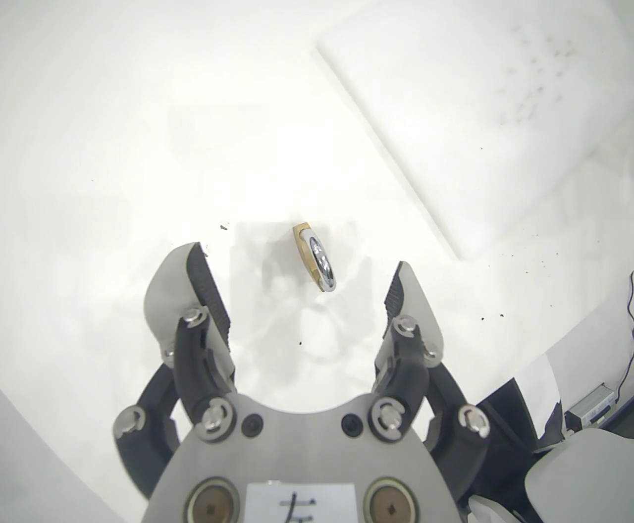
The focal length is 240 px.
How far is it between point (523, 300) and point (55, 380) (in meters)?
0.401

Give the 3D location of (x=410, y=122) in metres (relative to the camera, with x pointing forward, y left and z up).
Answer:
(0.171, -0.076, 0.103)

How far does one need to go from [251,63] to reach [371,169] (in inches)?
4.32

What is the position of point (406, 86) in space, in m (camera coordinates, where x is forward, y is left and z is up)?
(0.167, -0.072, 0.128)

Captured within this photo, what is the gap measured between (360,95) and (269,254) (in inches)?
5.17

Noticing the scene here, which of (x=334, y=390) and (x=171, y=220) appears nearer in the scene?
(x=171, y=220)

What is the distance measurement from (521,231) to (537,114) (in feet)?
0.326

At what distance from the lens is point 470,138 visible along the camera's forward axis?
0.178m

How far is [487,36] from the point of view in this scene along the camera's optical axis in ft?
0.551

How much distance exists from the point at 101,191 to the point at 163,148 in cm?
5.2

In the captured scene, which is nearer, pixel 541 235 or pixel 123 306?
pixel 123 306

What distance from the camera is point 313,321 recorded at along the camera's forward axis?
18.6cm

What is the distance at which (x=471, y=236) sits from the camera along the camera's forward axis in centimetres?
19.1

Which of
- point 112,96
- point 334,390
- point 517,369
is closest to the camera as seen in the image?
point 112,96

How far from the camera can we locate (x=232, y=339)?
0.181 m

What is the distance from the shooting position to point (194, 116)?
0.155m

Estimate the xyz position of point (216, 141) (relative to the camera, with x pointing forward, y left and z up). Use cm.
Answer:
(15.9, 6.3, 8.2)

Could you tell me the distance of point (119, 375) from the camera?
0.174m

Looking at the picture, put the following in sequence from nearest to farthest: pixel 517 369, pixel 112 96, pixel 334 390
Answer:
pixel 112 96
pixel 334 390
pixel 517 369

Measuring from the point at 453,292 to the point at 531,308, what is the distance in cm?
9.0

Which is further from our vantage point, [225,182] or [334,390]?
[334,390]

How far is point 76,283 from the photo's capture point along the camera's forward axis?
16.1cm

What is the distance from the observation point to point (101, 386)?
0.173 m
